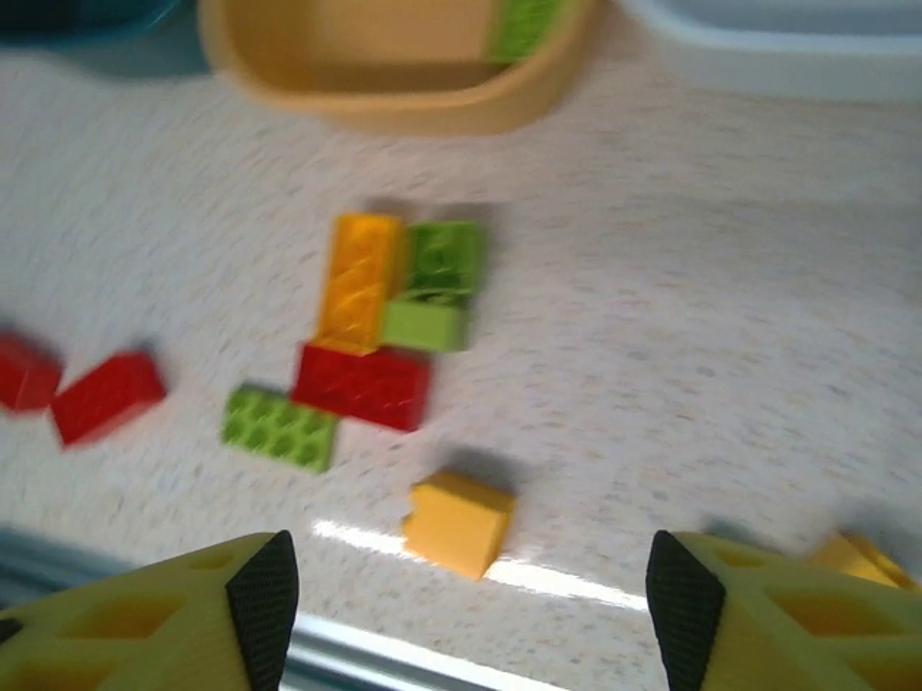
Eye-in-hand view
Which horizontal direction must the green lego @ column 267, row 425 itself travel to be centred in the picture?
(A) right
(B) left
A

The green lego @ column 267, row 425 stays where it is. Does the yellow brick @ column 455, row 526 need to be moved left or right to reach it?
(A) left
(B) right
A

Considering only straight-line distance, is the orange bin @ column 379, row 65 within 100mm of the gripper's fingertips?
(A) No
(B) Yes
A

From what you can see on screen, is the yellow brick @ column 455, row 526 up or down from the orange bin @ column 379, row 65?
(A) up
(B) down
B

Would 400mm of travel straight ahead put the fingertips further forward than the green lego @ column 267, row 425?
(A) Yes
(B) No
A

